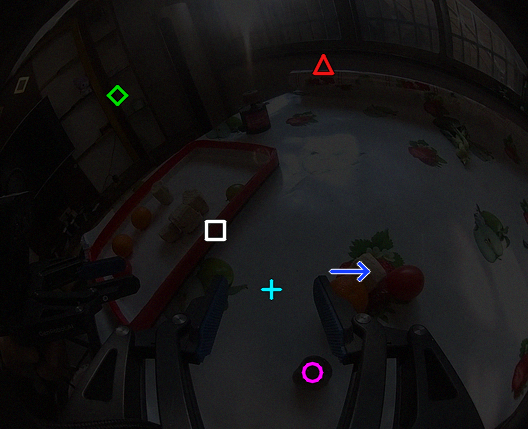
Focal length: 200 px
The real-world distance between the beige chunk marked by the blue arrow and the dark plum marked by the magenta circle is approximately 8.9 cm.
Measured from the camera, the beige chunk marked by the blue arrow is 14.9 cm away.
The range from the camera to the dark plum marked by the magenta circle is 11.1 cm.
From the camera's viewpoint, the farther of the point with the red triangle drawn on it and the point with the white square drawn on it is the point with the red triangle drawn on it.
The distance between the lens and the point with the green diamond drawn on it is 119.4 cm.
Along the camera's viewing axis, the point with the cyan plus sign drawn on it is 18.2 cm out.
